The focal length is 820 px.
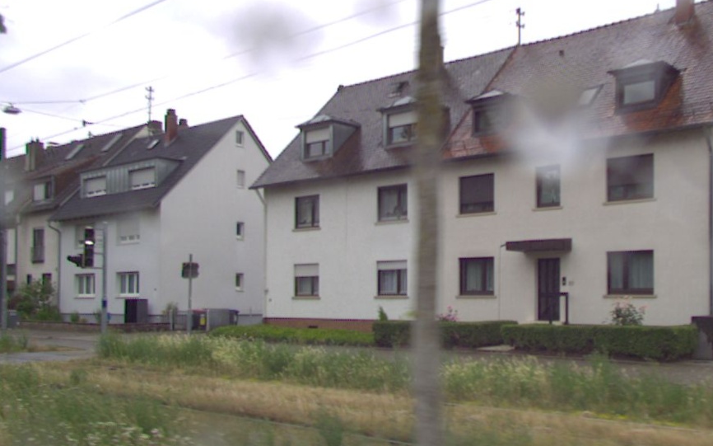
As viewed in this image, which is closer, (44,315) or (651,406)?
(651,406)

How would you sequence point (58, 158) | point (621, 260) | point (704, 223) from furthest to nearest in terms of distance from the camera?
1. point (58, 158)
2. point (621, 260)
3. point (704, 223)

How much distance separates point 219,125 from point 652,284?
2941 cm

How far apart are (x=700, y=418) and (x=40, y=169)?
187 ft

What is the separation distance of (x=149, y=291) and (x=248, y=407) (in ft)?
105

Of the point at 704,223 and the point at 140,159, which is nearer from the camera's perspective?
the point at 704,223

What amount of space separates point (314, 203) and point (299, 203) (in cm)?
87

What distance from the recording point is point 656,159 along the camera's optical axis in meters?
23.6

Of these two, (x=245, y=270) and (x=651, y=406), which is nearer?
(x=651, y=406)

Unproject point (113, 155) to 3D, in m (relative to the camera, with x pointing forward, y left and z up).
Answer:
(52.76, 14.99, 3.98)

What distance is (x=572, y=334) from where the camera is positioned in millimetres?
21362

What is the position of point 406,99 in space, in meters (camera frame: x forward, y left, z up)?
(3.05, -0.19, 0.44)

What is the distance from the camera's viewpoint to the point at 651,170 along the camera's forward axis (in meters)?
23.8

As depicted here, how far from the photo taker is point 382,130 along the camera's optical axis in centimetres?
3362

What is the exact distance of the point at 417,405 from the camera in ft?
39.0

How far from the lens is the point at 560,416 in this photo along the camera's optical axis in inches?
409

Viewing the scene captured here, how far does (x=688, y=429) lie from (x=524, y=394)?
299 centimetres

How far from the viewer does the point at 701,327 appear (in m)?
20.4

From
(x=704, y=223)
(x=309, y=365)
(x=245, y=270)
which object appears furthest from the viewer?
(x=245, y=270)

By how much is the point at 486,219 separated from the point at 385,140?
6.25m

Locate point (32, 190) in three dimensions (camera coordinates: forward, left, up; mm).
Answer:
(53181, 20004, 1892)

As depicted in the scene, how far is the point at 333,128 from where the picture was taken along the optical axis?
34.4 metres

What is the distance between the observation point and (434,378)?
14432 mm
